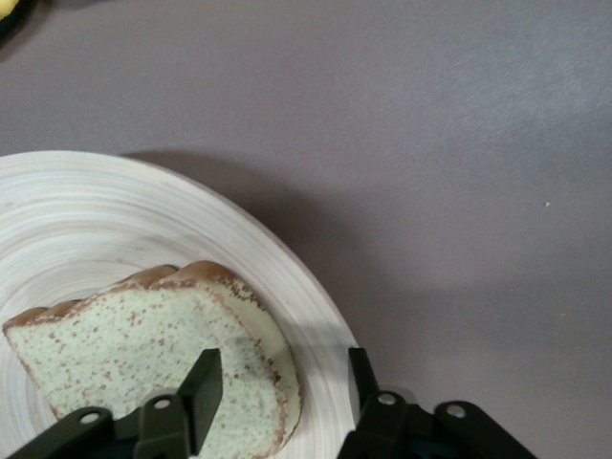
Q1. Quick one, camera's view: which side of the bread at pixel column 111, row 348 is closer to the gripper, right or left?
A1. Right.

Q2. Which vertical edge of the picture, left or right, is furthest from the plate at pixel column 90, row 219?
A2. Right.

